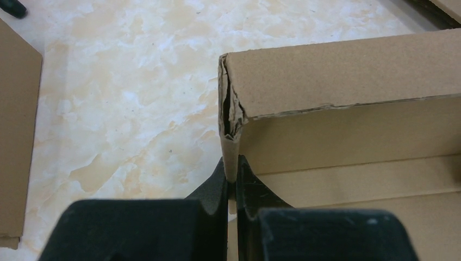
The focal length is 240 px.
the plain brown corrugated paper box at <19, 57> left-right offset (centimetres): left: 20.1
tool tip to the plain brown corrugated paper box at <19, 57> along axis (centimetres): 11.0
